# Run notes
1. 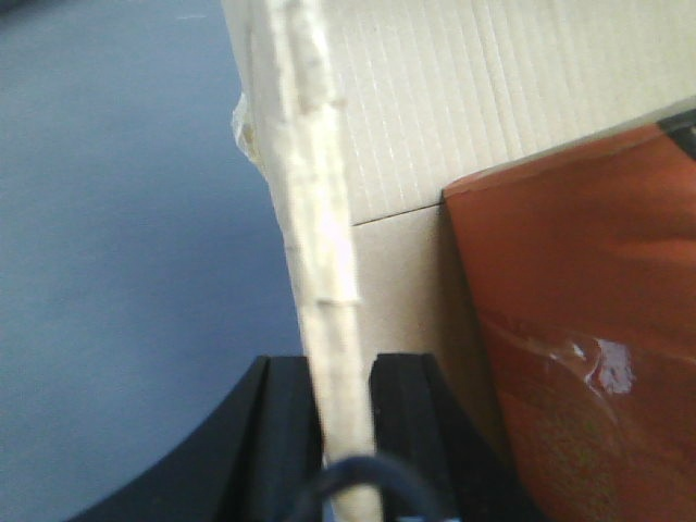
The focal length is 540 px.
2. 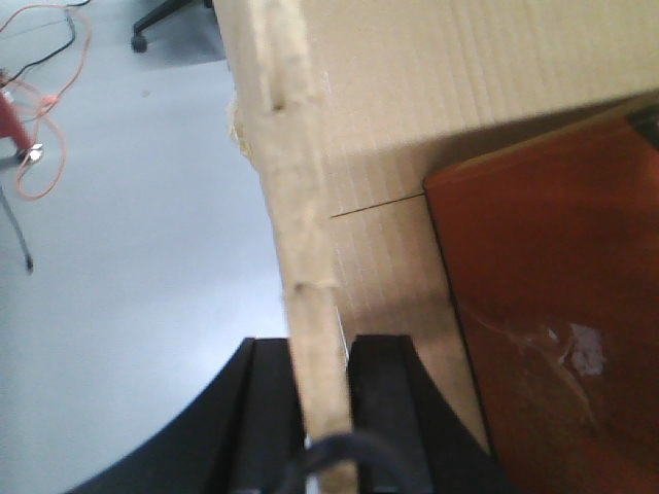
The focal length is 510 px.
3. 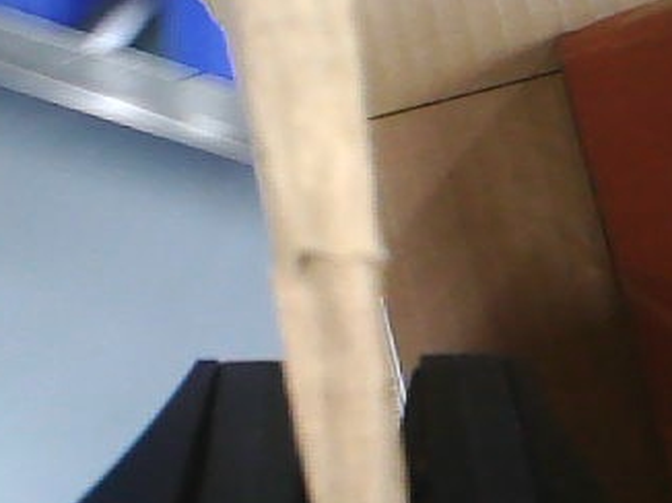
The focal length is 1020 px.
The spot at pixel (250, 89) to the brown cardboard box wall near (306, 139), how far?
0.6 centimeters.
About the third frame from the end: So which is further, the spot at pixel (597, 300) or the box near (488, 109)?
The box near (488, 109).
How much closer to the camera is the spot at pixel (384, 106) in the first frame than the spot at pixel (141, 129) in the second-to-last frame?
81.1 centimeters.
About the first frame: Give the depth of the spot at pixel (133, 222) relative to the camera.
58.1 centimeters.
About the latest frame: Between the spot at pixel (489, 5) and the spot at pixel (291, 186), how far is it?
19.5 centimeters.
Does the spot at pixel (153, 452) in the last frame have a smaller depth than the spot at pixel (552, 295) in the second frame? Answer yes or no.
Yes.
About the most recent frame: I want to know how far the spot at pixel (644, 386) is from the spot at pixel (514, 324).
3.6 centimeters.
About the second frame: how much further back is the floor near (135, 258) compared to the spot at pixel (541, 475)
79.0 centimeters.
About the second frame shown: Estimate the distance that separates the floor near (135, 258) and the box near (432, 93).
90.3 centimeters.
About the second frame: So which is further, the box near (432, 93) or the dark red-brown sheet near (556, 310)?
The box.
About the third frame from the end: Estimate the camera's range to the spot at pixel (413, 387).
9.5 centimeters.
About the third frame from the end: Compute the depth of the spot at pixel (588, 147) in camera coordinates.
15.8 centimeters.
